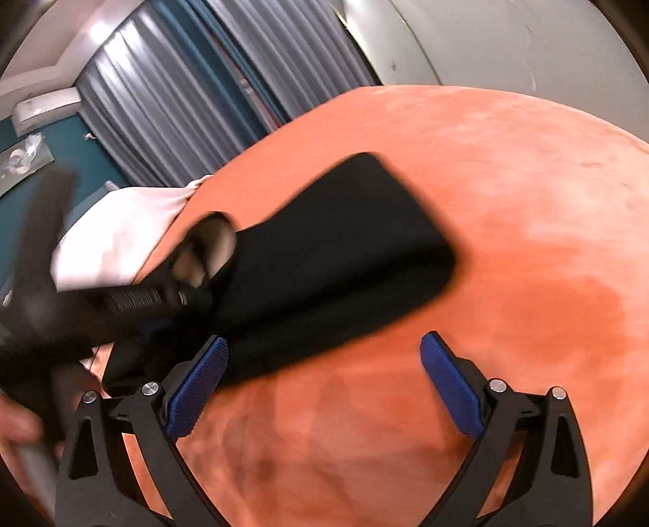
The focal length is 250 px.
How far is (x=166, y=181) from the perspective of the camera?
1.868 m

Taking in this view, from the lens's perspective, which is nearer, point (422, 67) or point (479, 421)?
point (479, 421)

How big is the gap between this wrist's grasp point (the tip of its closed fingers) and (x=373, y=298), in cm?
3.4

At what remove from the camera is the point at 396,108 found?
46.7cm

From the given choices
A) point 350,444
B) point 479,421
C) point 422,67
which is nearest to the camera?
point 479,421

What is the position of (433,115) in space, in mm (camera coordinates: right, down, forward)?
(184, -246, 329)

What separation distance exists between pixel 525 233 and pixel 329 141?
18.49 inches

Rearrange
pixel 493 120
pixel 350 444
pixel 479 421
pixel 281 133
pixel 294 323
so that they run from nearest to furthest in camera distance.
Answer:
pixel 479 421
pixel 350 444
pixel 294 323
pixel 493 120
pixel 281 133

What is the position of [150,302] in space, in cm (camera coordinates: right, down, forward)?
(-8.8, 2.0, 10.5)

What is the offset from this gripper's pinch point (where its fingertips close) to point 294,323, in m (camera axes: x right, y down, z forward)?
(-0.018, 0.000, 0.022)

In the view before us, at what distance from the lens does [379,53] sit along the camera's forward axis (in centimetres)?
193.6

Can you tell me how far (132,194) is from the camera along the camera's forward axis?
3.000 ft

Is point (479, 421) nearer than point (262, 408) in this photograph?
Yes

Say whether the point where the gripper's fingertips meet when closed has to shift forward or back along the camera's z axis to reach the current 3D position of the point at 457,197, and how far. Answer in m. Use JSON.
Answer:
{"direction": "forward", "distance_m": 0.040}

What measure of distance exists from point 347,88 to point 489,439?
2080 mm

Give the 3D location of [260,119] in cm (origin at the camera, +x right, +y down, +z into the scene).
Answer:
(-47.6, -112.0, 166.0)

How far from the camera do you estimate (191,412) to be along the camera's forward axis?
7.0cm

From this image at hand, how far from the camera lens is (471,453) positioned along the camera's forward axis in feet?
0.134

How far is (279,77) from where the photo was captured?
1.471 meters

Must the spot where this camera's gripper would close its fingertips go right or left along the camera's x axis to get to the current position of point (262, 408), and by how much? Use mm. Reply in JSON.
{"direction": "left", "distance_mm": 37}

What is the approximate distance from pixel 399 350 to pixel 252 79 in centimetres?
204.3

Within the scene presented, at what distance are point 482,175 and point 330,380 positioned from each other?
0.196 m

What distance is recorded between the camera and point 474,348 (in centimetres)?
9.5

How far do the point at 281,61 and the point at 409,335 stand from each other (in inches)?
80.27

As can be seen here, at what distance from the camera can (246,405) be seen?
0.134 metres

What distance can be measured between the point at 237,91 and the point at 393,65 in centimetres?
164.1

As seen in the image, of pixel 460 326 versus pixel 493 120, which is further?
pixel 493 120
